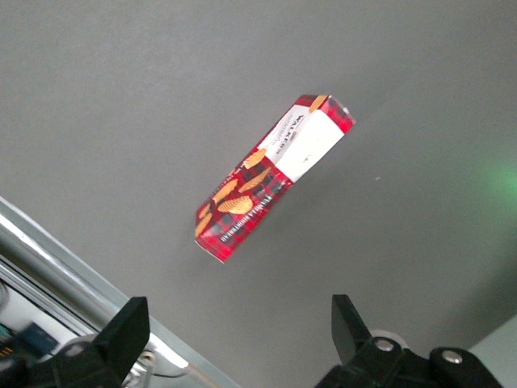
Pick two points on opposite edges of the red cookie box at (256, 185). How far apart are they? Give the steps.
Physical span ≈ 21.5 cm
Edge pixels: (200, 245), (336, 101)
Span in the image = √((336 - 200)² + (245 - 101)²) = 198 px
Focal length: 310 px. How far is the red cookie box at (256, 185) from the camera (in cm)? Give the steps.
Depth = focal length × physical span / span in the image = 310 × 21.5 / 198 = 33.7 cm
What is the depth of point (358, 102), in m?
0.429
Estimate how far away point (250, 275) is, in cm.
48.1
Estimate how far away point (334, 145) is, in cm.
44.2
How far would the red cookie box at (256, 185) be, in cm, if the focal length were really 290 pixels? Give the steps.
Depth = focal length × physical span / span in the image = 290 × 21.5 / 198 = 31.5 cm
